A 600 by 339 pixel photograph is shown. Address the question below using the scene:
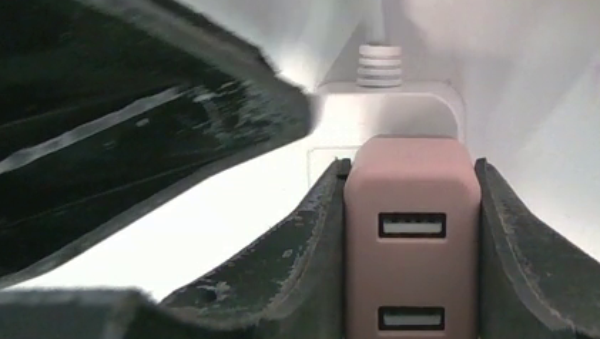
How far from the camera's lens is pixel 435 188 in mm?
108

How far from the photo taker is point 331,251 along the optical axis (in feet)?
0.326

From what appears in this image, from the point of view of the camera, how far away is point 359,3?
0.176m

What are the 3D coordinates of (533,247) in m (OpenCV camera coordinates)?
(0.035, 0.012, 0.090)

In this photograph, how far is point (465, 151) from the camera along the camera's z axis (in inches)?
4.95

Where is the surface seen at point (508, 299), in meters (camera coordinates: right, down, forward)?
(0.026, 0.017, 0.077)

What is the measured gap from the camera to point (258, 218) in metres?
0.200

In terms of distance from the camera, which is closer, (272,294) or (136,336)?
(136,336)

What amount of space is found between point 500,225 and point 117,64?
7.9 cm

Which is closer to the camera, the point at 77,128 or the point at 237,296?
the point at 237,296

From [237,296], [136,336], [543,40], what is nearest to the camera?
[136,336]

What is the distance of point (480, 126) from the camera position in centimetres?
17.5

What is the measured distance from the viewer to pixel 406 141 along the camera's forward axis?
13.7 centimetres

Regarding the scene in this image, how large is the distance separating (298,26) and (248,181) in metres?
0.051

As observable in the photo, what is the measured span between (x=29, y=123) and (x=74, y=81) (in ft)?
0.035

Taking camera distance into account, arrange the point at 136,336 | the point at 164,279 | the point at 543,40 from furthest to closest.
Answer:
the point at 164,279 → the point at 543,40 → the point at 136,336

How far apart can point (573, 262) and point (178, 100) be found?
0.087 m

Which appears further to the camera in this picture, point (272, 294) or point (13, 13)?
point (13, 13)

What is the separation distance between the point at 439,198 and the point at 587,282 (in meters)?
0.036

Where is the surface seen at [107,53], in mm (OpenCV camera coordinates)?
(-36, -22, 124)

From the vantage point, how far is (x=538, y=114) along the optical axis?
0.170m

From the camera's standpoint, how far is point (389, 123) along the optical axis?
0.504 ft

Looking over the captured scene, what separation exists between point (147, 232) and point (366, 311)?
0.379ft
